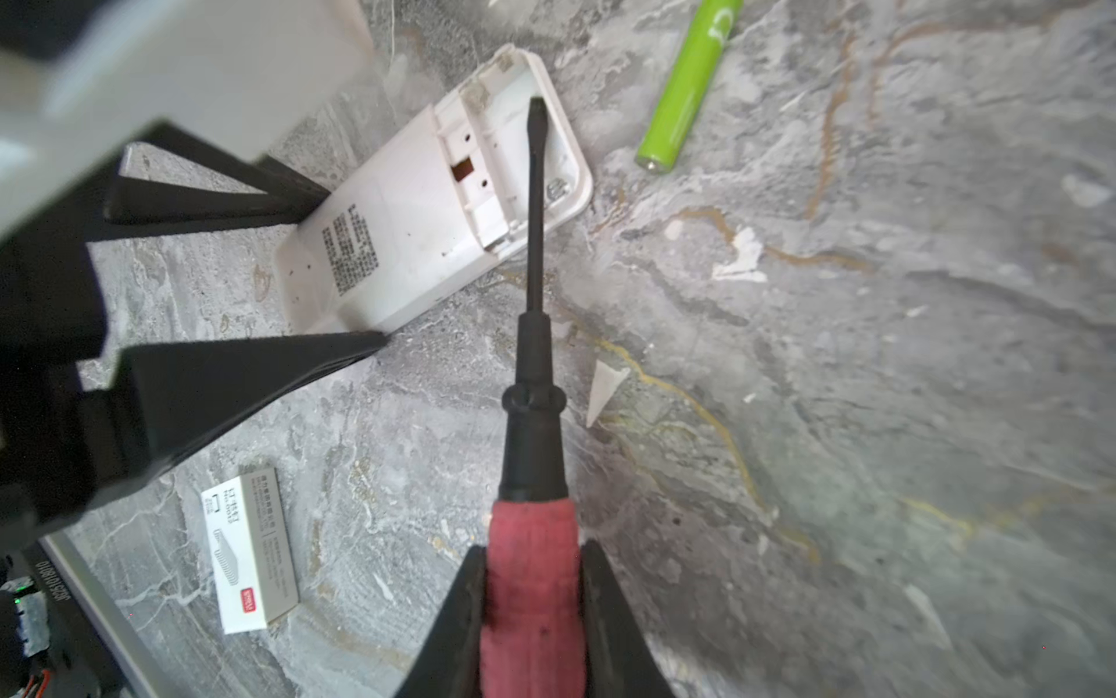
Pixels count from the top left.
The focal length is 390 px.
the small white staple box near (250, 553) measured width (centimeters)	3.3
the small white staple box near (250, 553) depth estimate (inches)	6.2
